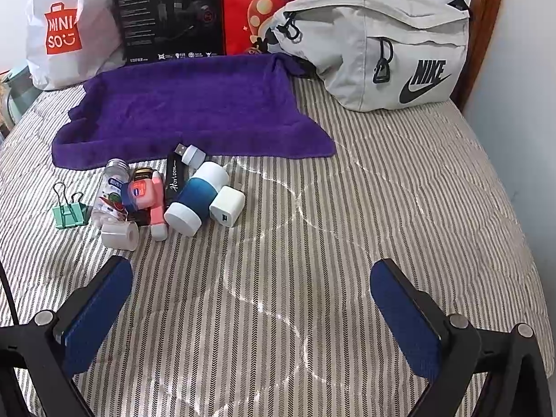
For the white charger cube at (227, 206), the stationary target, which direction must the grey waist bag at (373, 47) be moved horizontally in the image?

Left.

To place the white tape roll at the grey waist bag at (373, 47), which direction across the image would it travel, left or right?

Right.

Taking the white tape roll as the reference, is the purple towel at (187, 106) closer or farther from the camera's point of view?

Farther.

In image coordinates, is the grey waist bag at (373, 47) located right or left of the purple towel at (187, 106)?

Right.

To bring the pink tube to the green binder clip, should the robot move it toward the left or the right side of the image?

Left.

For the white-and-blue cylinder to end up at the grey waist bag at (373, 47), does it shift right or left?

Right.

